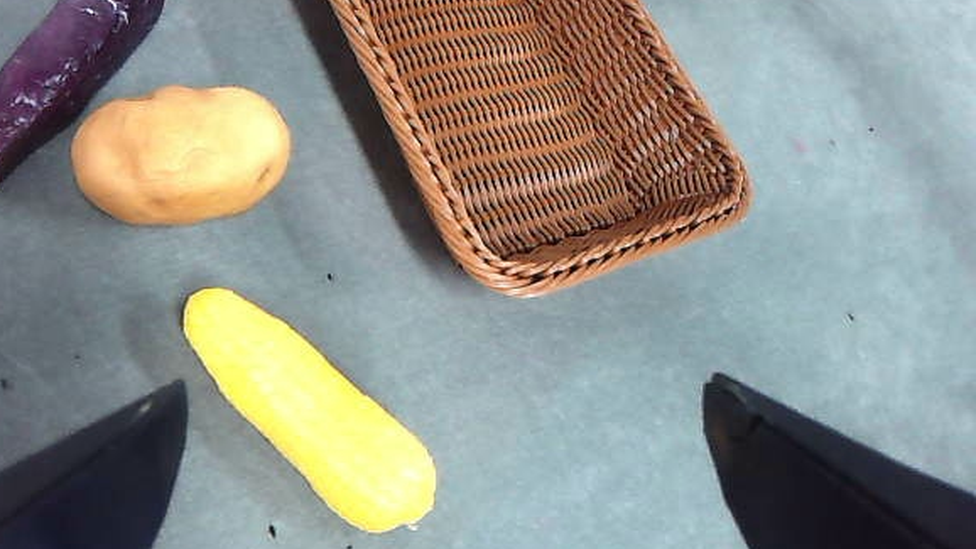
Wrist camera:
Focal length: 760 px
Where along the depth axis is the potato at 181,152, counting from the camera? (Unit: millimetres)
330
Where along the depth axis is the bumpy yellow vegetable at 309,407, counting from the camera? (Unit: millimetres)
315
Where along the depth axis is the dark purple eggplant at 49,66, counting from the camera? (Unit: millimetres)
350
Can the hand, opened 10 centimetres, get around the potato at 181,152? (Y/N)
Y
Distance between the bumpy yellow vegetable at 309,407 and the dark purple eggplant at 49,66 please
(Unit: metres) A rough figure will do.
0.20
